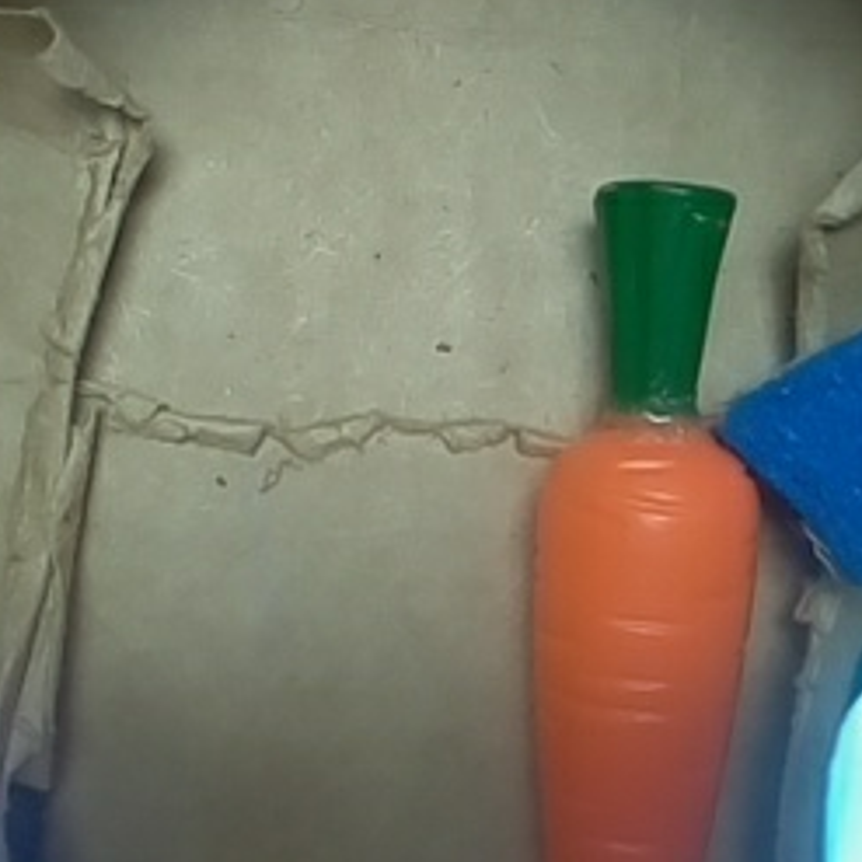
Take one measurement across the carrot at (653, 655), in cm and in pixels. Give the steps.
Physical span ≈ 2.7 cm
Edge pixels: (534, 649), (743, 661)
Span in the image = √((743 − 534)² + (661 − 649)²) = 209 px
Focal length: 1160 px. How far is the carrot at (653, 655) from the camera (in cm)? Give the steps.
Depth = focal length × physical span / span in the image = 1160 × 2.7 / 209 = 15.0 cm
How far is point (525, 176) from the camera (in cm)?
17.2
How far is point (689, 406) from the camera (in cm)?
15.3
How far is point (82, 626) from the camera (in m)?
0.161
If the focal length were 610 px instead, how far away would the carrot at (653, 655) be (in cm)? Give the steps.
Depth = focal length × physical span / span in the image = 610 × 2.7 / 209 = 7.9 cm
